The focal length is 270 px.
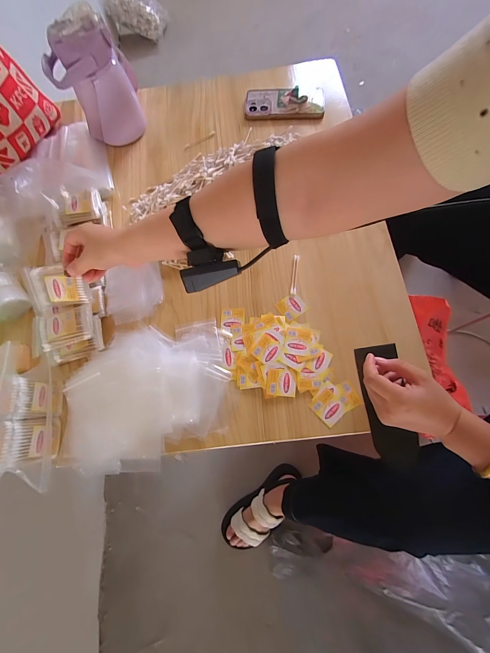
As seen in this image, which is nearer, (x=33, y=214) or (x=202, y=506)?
(x=33, y=214)

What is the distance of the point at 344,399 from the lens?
40.4cm

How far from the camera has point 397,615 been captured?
0.695 metres

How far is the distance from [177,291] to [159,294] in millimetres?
33

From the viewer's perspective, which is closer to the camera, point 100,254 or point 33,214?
point 100,254

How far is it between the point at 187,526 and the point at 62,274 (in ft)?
2.648

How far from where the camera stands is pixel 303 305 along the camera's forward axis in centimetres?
44.8

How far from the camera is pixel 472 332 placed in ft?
2.859

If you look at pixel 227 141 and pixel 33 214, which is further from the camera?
pixel 227 141

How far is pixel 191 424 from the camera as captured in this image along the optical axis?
15.63 inches

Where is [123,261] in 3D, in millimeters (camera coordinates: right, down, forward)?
(-159, -85, 357)

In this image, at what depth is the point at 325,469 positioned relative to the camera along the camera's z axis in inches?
21.69

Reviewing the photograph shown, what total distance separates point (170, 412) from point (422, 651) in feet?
2.946

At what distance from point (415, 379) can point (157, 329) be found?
1.259 ft

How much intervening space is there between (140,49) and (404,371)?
7.746 ft

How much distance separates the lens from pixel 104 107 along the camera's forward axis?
512mm

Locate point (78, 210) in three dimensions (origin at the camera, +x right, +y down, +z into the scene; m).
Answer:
(-0.287, -0.199, 0.470)

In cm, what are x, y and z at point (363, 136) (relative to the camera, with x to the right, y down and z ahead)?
(8.9, -14.3, 20.5)

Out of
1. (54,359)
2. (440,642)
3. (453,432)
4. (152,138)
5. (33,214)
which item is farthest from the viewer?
(440,642)

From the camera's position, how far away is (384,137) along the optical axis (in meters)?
0.198

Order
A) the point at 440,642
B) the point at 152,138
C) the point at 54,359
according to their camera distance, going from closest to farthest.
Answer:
the point at 54,359, the point at 152,138, the point at 440,642

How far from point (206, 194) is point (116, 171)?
0.412m

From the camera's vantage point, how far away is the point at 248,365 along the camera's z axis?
419 mm
